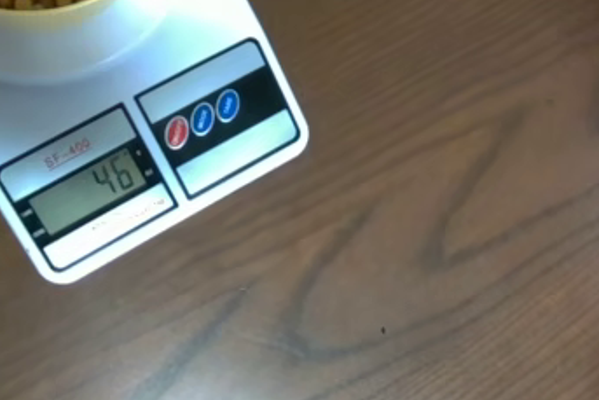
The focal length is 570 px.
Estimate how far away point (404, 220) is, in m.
0.32
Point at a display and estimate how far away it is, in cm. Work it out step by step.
Position in the image: (110, 179)
Endpoints: (39, 217), (136, 166)
Span in pixels = √((136 − 39)² + (217 − 166)²) = 110 px
Physical span ≈ 5.2 cm
Distance from the camera = focal length × physical span / span in pixels = 570 × 5.2 / 110 = 26.9 cm
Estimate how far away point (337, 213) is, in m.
0.31
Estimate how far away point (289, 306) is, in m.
0.31
